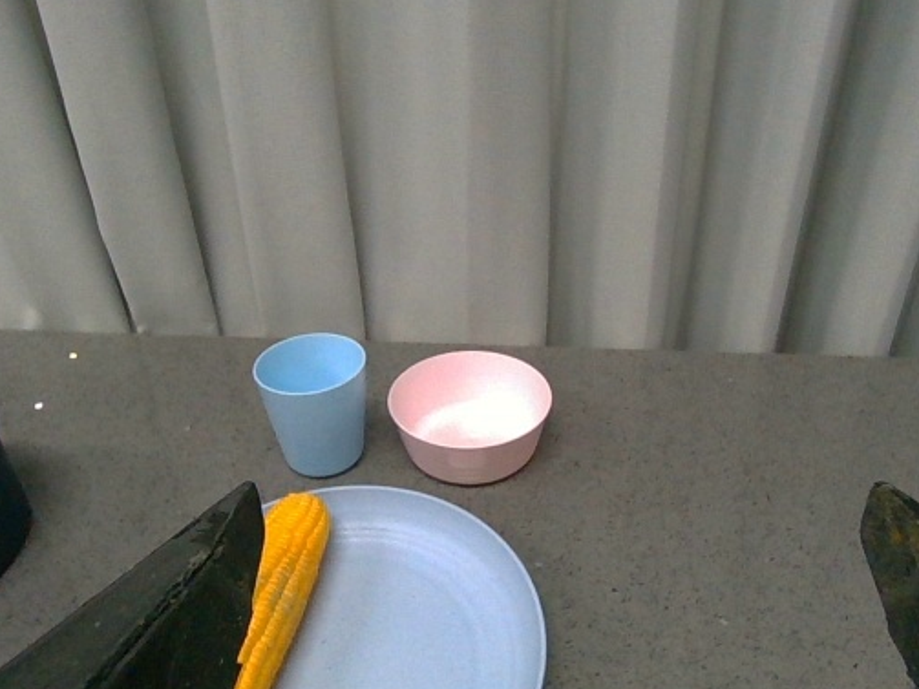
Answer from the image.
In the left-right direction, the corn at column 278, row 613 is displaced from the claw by 12 cm to the left.
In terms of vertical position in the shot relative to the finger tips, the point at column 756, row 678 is further down.
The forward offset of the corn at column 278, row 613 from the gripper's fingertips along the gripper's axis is 18 cm.
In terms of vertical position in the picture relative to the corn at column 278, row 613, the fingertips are further up.
